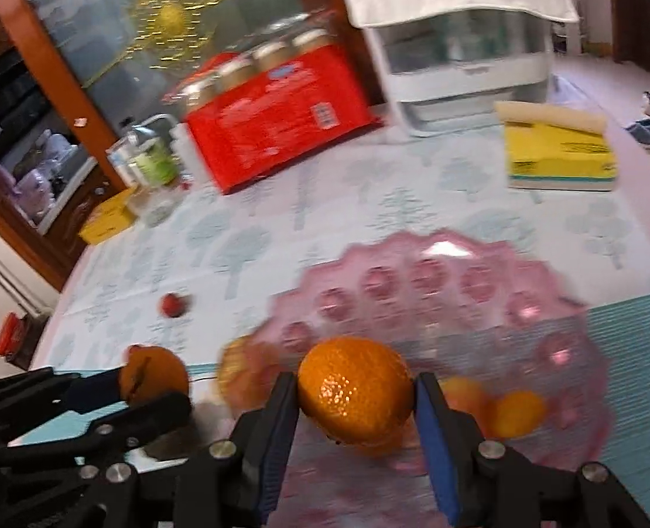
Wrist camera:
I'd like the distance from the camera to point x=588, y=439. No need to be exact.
147 millimeters.

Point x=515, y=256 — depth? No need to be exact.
Around 243 millimeters.

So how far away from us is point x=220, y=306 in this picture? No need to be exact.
Maybe 434 millimeters.

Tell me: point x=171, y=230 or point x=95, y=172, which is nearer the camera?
The nearer one is point x=171, y=230.

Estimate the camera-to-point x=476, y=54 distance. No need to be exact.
Close to 389 millimeters.

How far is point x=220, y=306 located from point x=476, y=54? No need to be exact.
My estimate is 472 millimeters.

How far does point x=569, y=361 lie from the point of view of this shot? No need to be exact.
I'd say 193 millimeters.

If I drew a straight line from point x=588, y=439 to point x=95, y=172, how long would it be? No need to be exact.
My estimate is 2045 millimeters.

